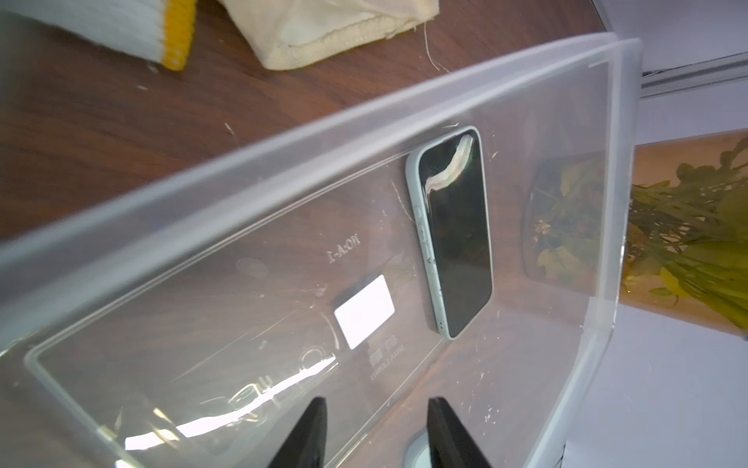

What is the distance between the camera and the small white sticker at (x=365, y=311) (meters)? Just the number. 0.176
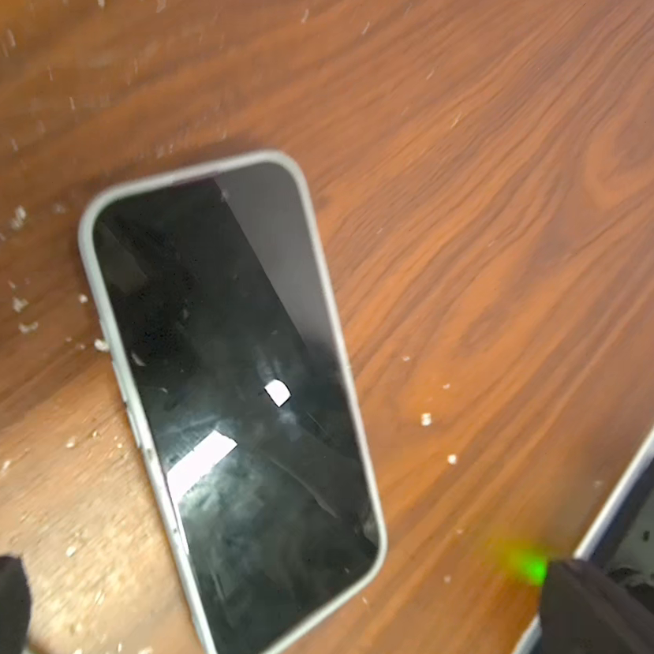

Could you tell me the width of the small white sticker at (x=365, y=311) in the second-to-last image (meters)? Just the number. 0.041
